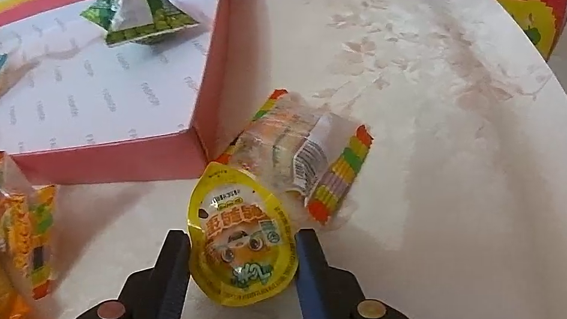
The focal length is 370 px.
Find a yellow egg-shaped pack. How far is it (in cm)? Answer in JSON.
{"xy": [243, 250], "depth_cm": 11.1}
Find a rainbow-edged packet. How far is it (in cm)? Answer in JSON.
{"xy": [303, 157], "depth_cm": 13.5}
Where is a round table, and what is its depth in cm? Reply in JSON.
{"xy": [453, 133], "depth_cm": 15.0}
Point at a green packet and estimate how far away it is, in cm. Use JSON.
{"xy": [138, 15], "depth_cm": 20.5}
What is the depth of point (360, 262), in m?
0.125
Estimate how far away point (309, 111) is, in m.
0.152
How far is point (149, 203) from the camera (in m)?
0.157
